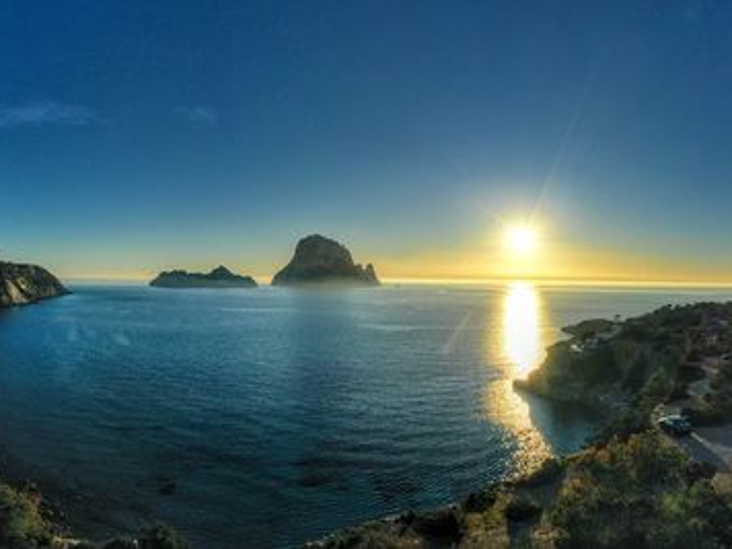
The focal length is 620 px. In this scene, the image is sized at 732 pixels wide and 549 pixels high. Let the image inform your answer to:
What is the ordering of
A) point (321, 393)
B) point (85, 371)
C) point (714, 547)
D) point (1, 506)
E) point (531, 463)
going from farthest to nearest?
point (85, 371), point (321, 393), point (531, 463), point (1, 506), point (714, 547)

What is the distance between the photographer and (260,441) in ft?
158

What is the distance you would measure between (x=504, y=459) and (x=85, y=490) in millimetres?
28184

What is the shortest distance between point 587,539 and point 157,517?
24299 mm

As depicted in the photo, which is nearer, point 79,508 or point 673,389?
point 79,508

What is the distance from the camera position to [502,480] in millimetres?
40077

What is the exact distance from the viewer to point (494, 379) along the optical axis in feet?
247

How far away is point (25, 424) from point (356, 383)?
109 ft

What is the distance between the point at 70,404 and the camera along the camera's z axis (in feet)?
191

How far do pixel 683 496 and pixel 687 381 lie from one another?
4299 centimetres

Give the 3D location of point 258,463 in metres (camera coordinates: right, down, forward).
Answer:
(-7.52, 13.25, 43.00)

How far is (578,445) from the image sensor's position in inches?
1934

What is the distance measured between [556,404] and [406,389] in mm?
15639

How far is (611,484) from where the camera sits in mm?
21416

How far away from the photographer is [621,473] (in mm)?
21539

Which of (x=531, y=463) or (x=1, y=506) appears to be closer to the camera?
(x=1, y=506)

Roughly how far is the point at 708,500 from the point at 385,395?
1640 inches

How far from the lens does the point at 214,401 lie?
199ft

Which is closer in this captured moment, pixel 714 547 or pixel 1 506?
pixel 714 547

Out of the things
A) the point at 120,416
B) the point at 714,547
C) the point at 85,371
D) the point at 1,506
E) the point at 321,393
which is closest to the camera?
the point at 714,547

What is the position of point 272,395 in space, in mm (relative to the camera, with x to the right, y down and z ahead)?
(-9727, 12716, 64175)

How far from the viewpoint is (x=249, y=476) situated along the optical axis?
40628mm

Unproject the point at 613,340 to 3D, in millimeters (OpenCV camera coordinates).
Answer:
(28233, 7594, 69986)
